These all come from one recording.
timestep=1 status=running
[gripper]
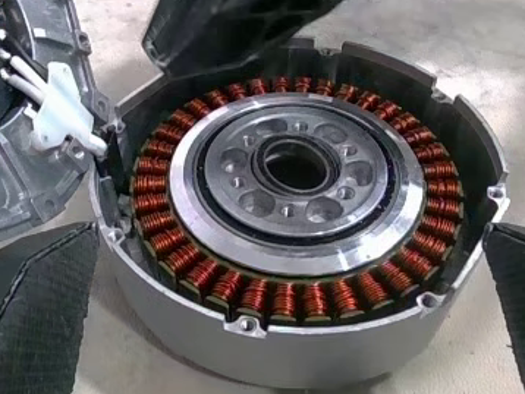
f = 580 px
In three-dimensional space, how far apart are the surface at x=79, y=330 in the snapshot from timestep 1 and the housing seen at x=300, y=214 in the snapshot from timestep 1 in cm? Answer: About 5.7 centimeters apart.
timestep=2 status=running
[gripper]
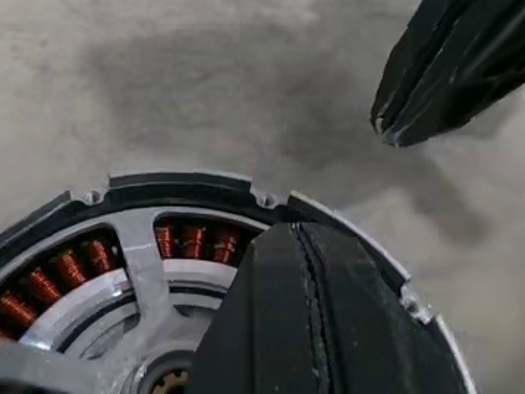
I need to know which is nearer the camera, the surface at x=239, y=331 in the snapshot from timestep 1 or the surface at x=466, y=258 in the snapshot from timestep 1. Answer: Pretty sure it's the surface at x=239, y=331 in the snapshot from timestep 1.
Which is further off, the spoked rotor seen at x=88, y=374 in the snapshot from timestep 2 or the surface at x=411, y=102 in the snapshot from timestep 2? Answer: The surface at x=411, y=102 in the snapshot from timestep 2 is deeper.
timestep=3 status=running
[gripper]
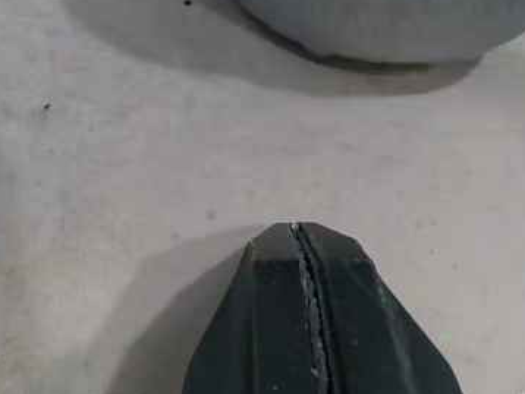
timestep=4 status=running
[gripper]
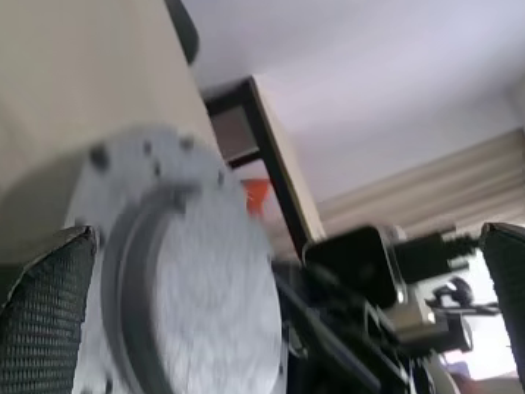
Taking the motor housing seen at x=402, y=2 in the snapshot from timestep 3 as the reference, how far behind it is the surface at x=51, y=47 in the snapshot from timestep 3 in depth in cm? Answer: 2.7 centimeters more distance.
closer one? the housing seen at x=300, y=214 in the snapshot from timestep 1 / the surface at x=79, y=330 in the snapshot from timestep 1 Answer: Closer: the surface at x=79, y=330 in the snapshot from timestep 1
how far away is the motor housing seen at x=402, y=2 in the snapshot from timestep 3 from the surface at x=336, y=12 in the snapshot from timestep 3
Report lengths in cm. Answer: approx 1.3 centimeters
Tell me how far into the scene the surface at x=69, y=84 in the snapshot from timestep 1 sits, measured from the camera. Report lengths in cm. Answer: Approximately 14.0 centimeters.
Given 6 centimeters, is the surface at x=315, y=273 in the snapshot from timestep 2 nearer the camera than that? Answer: Nope
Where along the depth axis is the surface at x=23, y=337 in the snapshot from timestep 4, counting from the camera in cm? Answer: Somewhere near 7.2 centimeters.
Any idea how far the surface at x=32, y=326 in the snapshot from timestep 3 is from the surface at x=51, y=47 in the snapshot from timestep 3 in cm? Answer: roughly 7.0 centimeters
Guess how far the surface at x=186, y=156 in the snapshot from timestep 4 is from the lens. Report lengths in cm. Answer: The camera is 15.9 centimeters from the surface at x=186, y=156 in the snapshot from timestep 4.
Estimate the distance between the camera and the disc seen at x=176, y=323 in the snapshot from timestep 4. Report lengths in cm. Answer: Close to 12.4 centimeters.
